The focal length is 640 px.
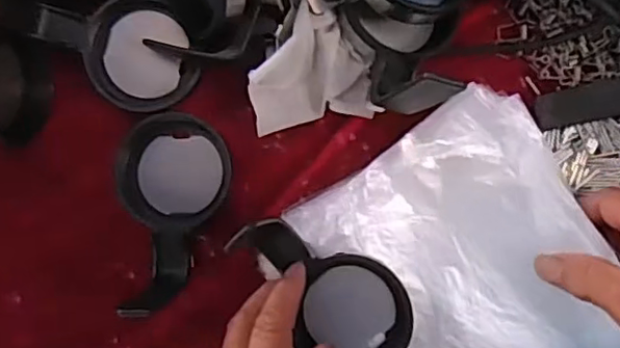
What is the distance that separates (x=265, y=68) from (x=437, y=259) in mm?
153

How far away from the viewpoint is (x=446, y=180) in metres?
0.379

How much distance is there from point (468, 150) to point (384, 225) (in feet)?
0.219

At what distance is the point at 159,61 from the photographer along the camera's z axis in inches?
15.96

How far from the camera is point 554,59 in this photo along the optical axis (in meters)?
0.374

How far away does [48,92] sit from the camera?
1.353 feet

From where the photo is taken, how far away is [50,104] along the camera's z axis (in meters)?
0.414

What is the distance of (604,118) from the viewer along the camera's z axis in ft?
1.235

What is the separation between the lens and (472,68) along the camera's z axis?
15.40 inches

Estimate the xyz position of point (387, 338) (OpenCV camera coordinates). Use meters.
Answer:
(0.046, 0.099, 0.385)

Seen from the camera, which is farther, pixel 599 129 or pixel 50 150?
pixel 50 150

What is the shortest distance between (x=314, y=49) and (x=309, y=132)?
57 millimetres

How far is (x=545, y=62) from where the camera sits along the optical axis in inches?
14.79

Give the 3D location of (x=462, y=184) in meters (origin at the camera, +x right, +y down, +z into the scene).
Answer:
(0.089, 0.006, 0.377)

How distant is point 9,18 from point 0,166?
0.095 metres

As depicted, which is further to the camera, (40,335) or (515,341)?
(40,335)

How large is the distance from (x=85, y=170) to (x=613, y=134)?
1.102 ft

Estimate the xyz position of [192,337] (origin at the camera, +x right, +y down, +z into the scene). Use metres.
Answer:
(-0.075, 0.104, 0.406)

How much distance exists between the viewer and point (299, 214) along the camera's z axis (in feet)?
1.294

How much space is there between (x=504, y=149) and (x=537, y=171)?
2.2 cm
